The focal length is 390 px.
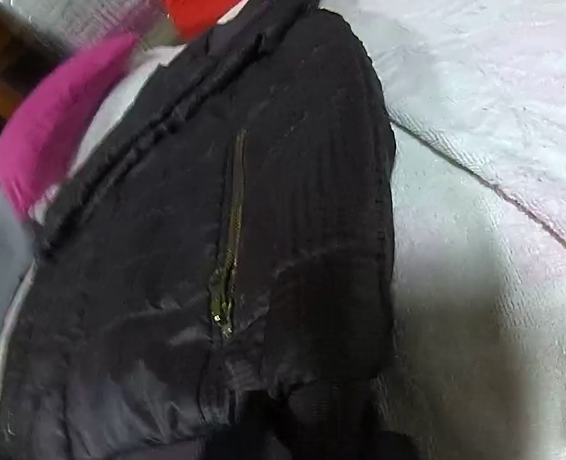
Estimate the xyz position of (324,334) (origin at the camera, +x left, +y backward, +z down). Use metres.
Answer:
(-0.012, -0.109, 0.030)

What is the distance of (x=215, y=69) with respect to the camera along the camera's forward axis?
0.318 metres

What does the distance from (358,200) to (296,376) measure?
0.064 metres

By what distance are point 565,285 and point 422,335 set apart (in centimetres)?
5.6

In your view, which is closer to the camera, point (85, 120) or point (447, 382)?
point (447, 382)

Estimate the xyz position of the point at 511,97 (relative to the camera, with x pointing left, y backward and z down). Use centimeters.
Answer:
(-11.0, -16.2, -7.1)

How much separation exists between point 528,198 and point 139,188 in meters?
0.291

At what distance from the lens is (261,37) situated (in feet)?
0.964

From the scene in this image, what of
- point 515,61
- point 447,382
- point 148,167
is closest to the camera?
point 447,382

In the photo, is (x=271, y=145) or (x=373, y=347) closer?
(x=373, y=347)

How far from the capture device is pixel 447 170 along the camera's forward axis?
0.163 meters

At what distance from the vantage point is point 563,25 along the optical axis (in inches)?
6.62

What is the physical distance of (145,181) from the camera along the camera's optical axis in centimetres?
31.9

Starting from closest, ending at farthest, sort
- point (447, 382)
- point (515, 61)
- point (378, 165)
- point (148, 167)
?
point (447, 382), point (378, 165), point (515, 61), point (148, 167)

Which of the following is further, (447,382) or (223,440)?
(447,382)

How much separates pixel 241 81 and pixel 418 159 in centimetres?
18.1

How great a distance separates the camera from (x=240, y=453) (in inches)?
3.17

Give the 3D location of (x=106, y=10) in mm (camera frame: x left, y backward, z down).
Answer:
(504, -914, -653)

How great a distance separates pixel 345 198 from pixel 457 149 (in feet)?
0.221

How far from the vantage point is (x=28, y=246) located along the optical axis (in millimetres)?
709

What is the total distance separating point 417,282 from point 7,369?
17.15 inches

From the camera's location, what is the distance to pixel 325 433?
0.093 meters

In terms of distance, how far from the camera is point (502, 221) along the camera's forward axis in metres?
0.134
